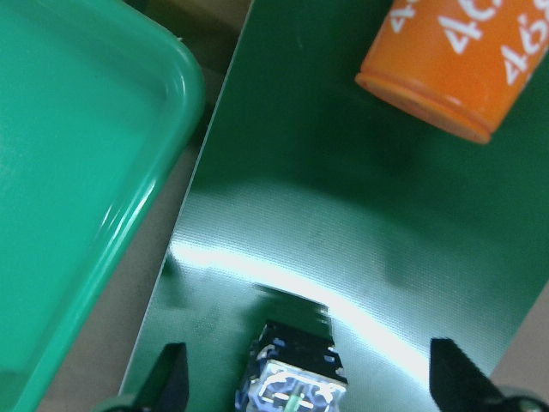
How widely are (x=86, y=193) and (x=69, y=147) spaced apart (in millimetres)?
26

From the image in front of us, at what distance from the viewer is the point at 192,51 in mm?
204

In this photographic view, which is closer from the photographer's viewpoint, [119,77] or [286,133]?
[286,133]

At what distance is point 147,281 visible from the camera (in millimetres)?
237

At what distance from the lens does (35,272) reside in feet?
0.759

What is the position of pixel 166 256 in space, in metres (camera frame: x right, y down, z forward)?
(-0.044, 0.020, 0.159)

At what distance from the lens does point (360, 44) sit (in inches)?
5.47

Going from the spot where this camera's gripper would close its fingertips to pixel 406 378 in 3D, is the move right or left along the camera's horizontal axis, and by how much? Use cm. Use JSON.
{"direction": "right", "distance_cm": 4.5}

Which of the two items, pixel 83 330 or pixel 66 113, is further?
pixel 83 330

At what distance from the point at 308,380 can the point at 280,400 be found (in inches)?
0.54

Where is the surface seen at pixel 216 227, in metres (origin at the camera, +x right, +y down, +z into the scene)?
(-0.023, 0.008, 0.156)

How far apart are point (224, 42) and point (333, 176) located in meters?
0.102

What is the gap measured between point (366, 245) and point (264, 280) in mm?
43

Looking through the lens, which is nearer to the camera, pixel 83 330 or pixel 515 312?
pixel 515 312

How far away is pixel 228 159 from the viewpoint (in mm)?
149

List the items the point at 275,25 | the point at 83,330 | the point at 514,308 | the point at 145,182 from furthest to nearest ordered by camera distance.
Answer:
1. the point at 83,330
2. the point at 145,182
3. the point at 514,308
4. the point at 275,25

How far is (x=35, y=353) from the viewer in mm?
238

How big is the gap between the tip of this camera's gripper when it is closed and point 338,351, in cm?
1.9

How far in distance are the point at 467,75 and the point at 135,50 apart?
14.7 cm

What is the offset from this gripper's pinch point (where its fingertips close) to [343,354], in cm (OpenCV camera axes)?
(1.7, 0.6, 1.1)

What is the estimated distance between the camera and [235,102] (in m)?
0.143

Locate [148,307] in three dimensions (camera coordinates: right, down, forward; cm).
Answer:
(-5.3, 4.2, 16.5)

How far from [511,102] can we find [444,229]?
0.060 meters

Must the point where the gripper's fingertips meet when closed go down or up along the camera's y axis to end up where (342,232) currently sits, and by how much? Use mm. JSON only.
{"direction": "up", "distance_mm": 47}

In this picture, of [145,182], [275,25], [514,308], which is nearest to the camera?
[275,25]

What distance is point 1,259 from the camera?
22.8 cm

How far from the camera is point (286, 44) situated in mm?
139
